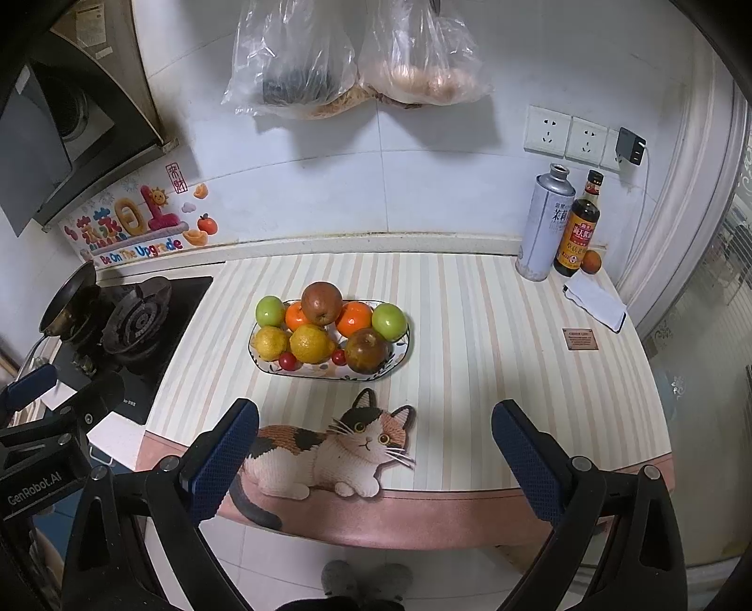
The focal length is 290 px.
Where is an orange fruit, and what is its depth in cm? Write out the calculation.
Pixel: (353, 319)
Endpoints: (336, 326), (370, 308)
Apparent span = sqrt((370 - 336)^2 + (326 - 308)^2) = 38 px
Physical span: about 6.2 cm
Distance from the camera = focal length * physical span / apparent span = 290 * 6.2 / 38 = 47.3 cm
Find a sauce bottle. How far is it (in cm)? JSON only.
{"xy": [583, 217], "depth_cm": 43.7}
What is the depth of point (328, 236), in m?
0.63
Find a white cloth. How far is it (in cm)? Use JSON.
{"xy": [607, 308], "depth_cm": 47.0}
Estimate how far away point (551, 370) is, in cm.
42.3
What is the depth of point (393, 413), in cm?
41.3
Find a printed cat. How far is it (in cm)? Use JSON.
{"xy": [288, 459], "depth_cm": 37.8}
